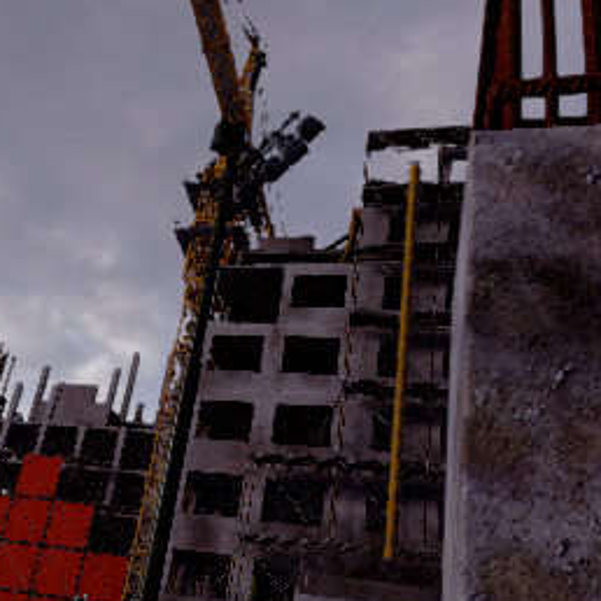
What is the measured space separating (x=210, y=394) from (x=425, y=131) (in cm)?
1922

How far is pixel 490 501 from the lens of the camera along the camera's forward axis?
3.56 ft

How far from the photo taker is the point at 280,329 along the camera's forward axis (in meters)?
40.6

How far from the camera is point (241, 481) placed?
38.4m

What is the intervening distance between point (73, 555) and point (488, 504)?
205 feet

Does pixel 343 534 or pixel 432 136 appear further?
pixel 432 136

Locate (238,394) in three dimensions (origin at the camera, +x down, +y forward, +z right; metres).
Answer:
(5.08, 38.66, -3.38)

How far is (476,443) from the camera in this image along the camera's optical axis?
1136mm

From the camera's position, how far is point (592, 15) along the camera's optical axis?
168 centimetres

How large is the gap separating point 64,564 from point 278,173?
50.7 metres

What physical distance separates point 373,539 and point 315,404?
24.2 ft

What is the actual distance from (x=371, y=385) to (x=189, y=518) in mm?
10870

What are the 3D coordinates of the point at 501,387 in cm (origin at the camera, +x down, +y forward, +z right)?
(14, 118, 29)

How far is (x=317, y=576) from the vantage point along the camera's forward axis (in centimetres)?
1373

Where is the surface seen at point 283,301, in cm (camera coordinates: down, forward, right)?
(28, 4154, -120)

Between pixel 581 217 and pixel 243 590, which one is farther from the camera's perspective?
pixel 243 590

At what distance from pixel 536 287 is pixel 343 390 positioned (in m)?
35.3

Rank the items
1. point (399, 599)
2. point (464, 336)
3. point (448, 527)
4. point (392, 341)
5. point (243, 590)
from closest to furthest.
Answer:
point (464, 336)
point (448, 527)
point (399, 599)
point (243, 590)
point (392, 341)

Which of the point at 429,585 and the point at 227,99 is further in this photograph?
the point at 227,99

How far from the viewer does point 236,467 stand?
3643 cm

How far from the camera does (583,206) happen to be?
1347 millimetres

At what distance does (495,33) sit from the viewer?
76.9 inches

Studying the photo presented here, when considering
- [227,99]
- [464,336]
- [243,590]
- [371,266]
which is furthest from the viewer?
[227,99]
